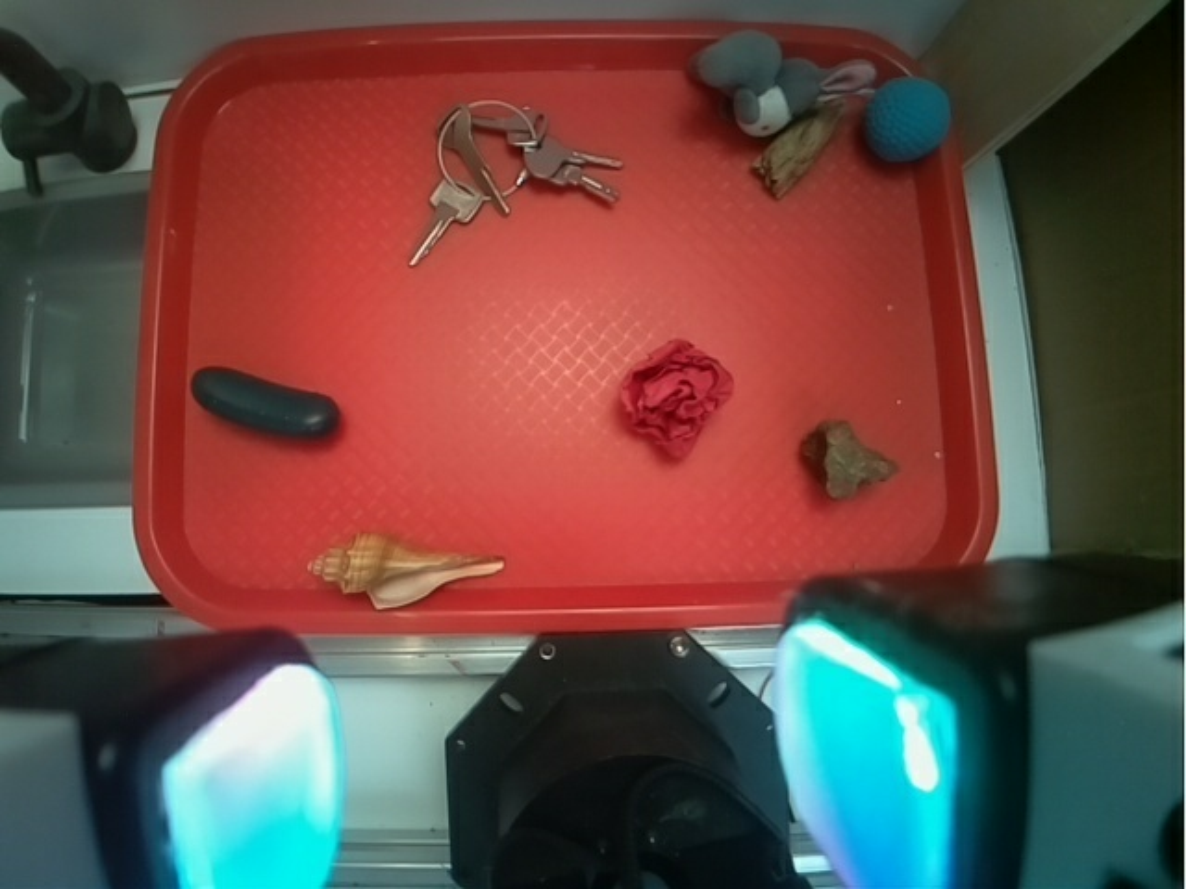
If the image is split into two equal columns numbered 0 and 1 from the left, which holds the rock located at (x=845, y=460), column 1 or column 0?
column 1

Would the rock located at (x=845, y=460) survive a crop that discards the left half of the image?
yes

